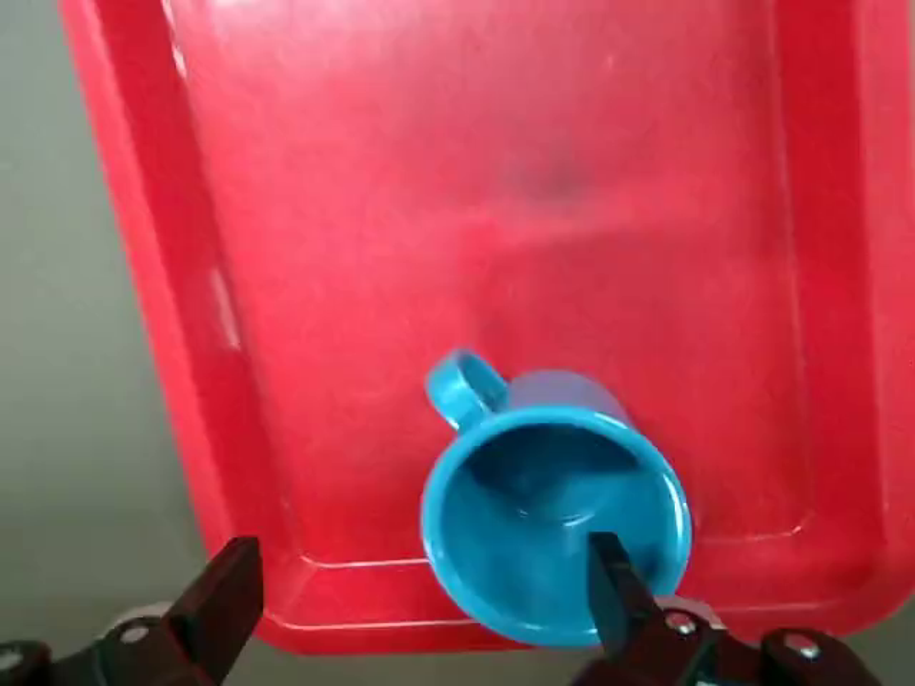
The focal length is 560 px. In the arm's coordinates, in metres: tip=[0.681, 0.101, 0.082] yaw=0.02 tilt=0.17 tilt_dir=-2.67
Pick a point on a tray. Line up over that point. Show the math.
Tray: at (649, 196)
Where the gripper would land: (434, 526)
Gap right in the image ≈ 0.068 m
Gap up in the image ≈ 0.097 m
Image right, in the arm's axes = (cos(yaw), sin(yaw)) = (cos(0.02), sin(0.02)) = (1.000, 0.020)
Image up, in the arm's axes = (-sin(yaw), cos(yaw)) = (-0.020, 1.000)
Move = gap right × image right + gap up × image up = 0.068 × (1.000, 0.020) + 0.097 × (-0.020, 1.000) = (0.066, 0.098) m
Goal = tip + move = (0.681, 0.101) + (0.066, 0.098) = (0.747, 0.199) m
Length of the move = √(0.066² + 0.098²) = 0.118 m
Lined up to begin with (within 0.02 m)? 0.118 ≥ 0.02, so no
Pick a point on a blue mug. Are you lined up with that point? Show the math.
Blue mug: at (548, 465)
Where the gripper would land: (434, 526)
Gap right in the image ≈ 0.033 m
Gap up in the image ≈ -0.006 m, ignoring height (the point only appears above the landing spot because of the viewpoint)
Image right, in the arm's axes = (cos(yaw), sin(yaw)) = (cos(0.02), sin(0.02)) = (1.000, 0.020)
Image up, in the arm's axes = (-sin(yaw), cos(yaw)) = (-0.020, 1.000)
Move = gap right × image right + gap up × image up = 0.033 × (1.000, 0.020) + (-0.006) × (-0.020, 1.000) = (0.033, -0.005) m
Goal = tip + move = (0.681, 0.101) + (0.033, -0.005) = (0.714, 0.096) m
Length of the move = √(0.033² + (-0.005)²) = 0.033 m
Lined up (within 0.02 m)? 0.033 ≥ 0.02, so no
